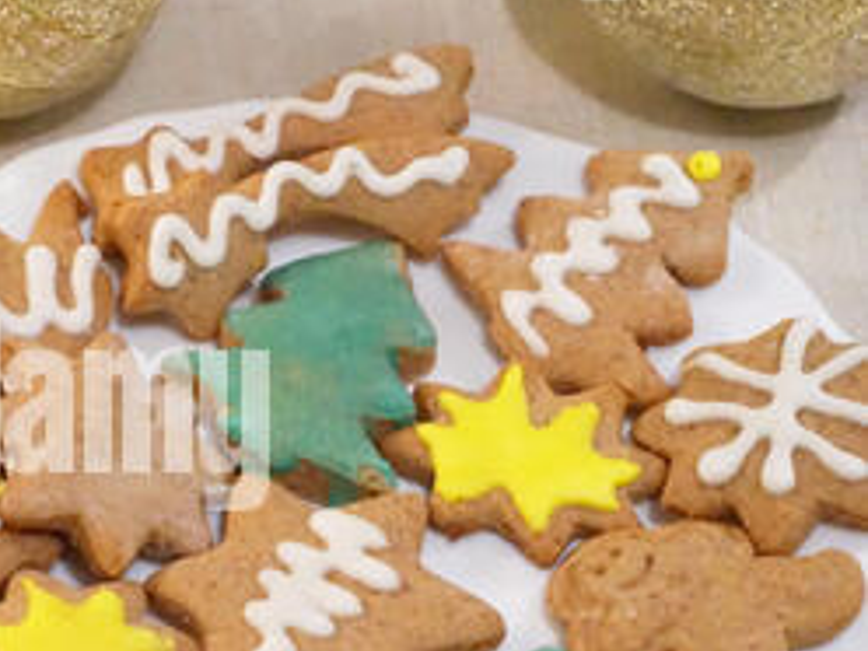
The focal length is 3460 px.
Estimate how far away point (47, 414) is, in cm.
66.4
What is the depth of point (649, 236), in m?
0.70
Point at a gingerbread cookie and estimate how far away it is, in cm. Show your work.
Location: (285, 197)
Opposite edges: (124, 274), (509, 152)
Span in pixels = sqrt((509 - 124)^2 + (274 - 152)^2) = 404 px
Actual span ≈ 8.2 cm
Distance from the camera = focal length * actual span / span in pixels = 3460 * 8.2 / 404 = 70.2 cm
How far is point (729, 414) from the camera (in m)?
0.67
